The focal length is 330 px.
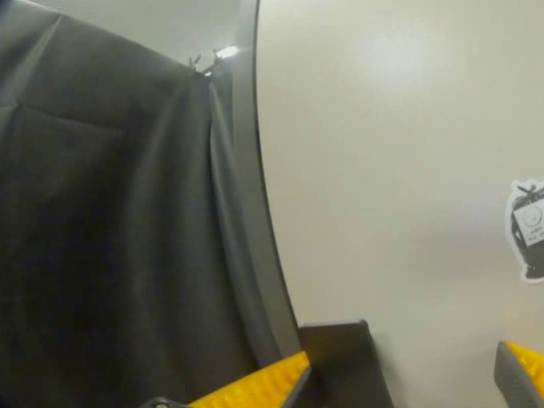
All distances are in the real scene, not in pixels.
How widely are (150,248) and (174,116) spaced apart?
1.356 ft

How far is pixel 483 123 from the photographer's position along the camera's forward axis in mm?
118

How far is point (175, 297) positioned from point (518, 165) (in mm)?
737

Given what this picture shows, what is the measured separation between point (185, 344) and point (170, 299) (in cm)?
12.0

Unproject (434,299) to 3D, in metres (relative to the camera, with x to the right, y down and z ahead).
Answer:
(0.068, 0.049, 0.124)

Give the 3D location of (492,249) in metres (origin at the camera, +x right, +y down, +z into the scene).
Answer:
(0.090, 0.022, 0.111)

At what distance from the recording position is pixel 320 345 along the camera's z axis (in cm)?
11.8

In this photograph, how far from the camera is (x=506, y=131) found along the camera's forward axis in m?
0.112

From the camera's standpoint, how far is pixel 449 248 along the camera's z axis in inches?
4.81

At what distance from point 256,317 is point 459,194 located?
0.711 meters

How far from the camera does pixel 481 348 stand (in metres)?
0.109

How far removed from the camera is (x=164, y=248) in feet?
2.414

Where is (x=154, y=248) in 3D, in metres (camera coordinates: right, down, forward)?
(-0.283, 0.106, 0.721)

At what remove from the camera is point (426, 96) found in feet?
0.440

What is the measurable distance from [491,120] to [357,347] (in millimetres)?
126

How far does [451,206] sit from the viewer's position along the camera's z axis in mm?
123

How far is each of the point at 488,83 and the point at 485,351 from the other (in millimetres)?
147

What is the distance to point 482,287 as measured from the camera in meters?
0.112

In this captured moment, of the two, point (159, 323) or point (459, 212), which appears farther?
point (159, 323)

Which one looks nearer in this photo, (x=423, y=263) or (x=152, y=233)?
(x=423, y=263)
